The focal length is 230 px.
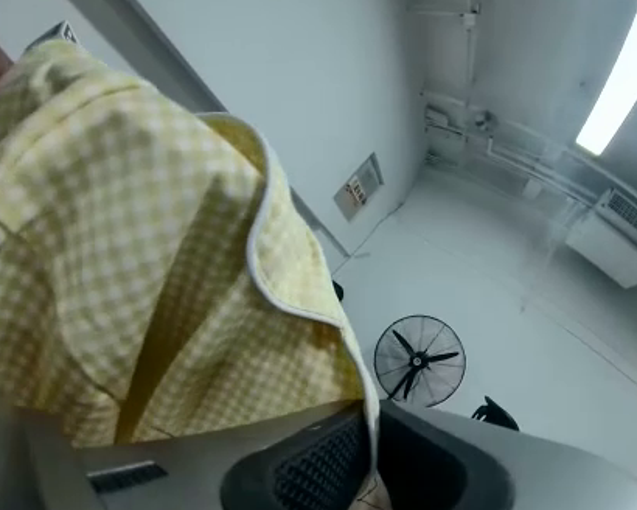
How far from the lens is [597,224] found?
3.649 ft

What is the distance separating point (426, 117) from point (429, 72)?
50.2cm

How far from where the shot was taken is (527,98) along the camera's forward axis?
129.9cm

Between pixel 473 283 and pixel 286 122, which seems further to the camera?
pixel 473 283

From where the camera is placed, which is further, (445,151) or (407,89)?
(445,151)

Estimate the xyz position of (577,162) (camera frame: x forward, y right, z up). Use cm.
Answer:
(122.4, 213.6, 91.9)

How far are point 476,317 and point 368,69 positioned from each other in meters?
2.298

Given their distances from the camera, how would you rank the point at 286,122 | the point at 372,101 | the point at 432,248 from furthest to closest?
the point at 432,248
the point at 372,101
the point at 286,122

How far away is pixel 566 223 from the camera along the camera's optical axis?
163.8 cm

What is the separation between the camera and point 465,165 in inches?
91.92

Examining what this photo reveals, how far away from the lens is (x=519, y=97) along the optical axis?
53.25 inches

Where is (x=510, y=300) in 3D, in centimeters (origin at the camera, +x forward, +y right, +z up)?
(177.7, 185.2, -41.8)

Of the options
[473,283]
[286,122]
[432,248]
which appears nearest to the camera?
[286,122]

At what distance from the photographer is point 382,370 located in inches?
73.90

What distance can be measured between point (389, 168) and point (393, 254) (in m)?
0.902

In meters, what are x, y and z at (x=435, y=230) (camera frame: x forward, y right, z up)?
(2.374, 1.267, 0.292)

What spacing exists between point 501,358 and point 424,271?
3.853 feet

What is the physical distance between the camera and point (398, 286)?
2.322m

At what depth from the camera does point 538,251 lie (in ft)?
5.892

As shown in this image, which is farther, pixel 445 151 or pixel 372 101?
pixel 445 151

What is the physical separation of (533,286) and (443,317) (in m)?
1.022

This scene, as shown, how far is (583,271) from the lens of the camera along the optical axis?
1.485 m

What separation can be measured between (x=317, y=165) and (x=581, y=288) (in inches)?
110.84
